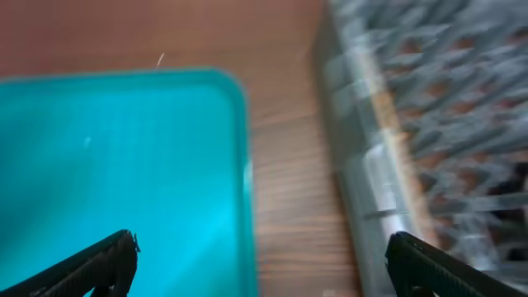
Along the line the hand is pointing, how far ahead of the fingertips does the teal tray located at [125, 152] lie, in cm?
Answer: 18.2
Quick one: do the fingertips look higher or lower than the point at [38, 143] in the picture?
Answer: lower
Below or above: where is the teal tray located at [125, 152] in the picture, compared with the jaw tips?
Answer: above
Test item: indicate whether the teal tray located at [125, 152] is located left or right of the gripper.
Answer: left
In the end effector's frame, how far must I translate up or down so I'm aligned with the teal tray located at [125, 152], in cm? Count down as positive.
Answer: 5.1
